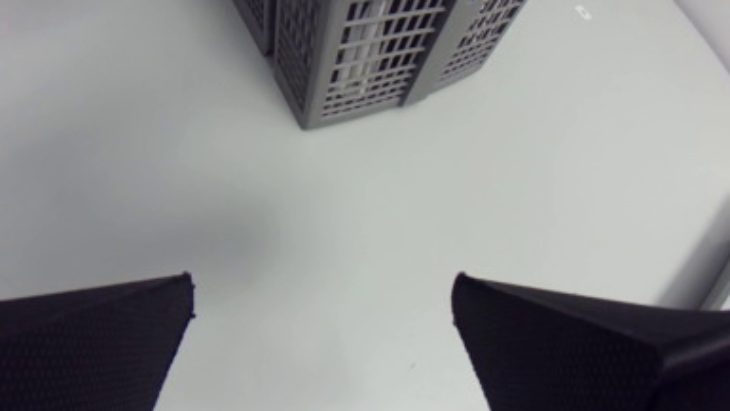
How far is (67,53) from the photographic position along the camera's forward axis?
23.6 centimetres

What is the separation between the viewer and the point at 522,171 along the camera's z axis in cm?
27.8

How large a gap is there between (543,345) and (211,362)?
6.95 inches

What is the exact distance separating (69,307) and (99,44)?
10.63 inches

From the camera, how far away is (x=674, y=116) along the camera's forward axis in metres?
0.350

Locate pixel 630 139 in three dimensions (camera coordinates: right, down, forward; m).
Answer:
(0.230, -0.052, 0.319)

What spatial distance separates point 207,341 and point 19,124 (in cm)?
19.0

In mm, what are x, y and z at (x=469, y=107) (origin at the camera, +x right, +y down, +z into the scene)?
(73, -67, 288)

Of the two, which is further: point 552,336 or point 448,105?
point 448,105

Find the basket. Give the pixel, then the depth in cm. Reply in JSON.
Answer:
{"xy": [383, 27], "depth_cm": 18.5}

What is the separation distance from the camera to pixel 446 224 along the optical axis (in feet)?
0.827

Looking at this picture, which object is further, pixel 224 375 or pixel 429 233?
pixel 429 233

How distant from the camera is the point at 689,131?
13.74 inches

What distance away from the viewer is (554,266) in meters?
0.258

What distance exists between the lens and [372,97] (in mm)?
243

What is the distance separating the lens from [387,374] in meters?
0.215

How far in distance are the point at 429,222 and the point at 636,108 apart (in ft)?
0.822

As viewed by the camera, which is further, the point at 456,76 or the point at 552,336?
the point at 456,76
